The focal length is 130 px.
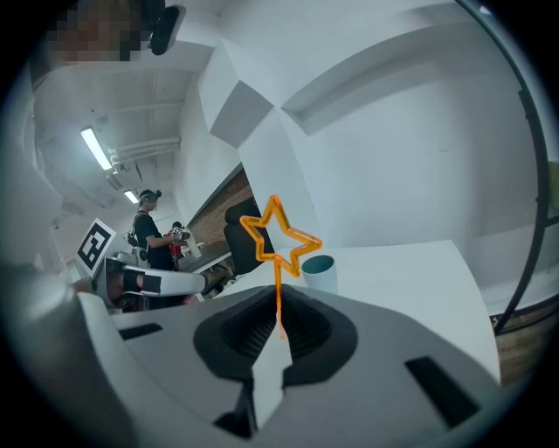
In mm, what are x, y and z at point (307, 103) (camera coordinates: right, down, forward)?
(144, -603, 531)

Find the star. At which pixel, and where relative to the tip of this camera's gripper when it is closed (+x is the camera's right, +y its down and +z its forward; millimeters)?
(277, 237), offset (-7, 44, 708)

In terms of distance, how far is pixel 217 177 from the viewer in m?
1.228

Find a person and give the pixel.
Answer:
(152,232)

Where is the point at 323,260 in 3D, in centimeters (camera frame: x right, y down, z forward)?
(11.0, 9.6, 31.4)

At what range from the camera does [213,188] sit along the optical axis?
138.3 centimetres

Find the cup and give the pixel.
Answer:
[318,269]

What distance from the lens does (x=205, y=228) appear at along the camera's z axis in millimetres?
2701

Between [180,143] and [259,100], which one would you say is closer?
[259,100]

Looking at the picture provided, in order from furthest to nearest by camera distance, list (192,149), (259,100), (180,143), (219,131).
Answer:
(180,143) > (192,149) > (219,131) > (259,100)

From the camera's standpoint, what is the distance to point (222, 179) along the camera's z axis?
1.181m

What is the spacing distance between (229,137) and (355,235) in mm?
939

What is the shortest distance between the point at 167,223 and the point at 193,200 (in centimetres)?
284.9

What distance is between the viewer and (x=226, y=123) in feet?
2.012

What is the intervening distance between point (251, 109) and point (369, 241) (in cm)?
90.5

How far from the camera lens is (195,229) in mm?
3618

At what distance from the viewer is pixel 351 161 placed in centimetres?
54.5

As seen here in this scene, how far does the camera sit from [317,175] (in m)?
0.628

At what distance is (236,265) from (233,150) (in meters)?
0.958

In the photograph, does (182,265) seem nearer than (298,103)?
No
